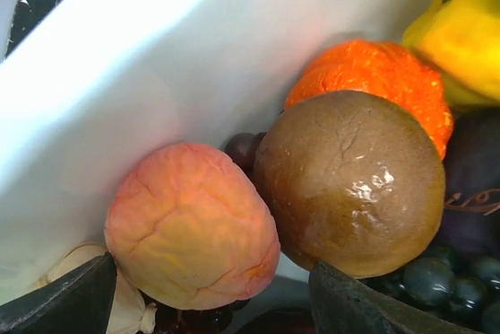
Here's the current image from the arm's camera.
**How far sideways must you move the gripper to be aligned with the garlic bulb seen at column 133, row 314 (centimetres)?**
Approximately 3.4 cm left.

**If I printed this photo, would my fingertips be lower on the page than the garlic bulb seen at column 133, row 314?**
No.

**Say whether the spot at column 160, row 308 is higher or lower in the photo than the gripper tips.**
The spot at column 160, row 308 is lower in the photo.

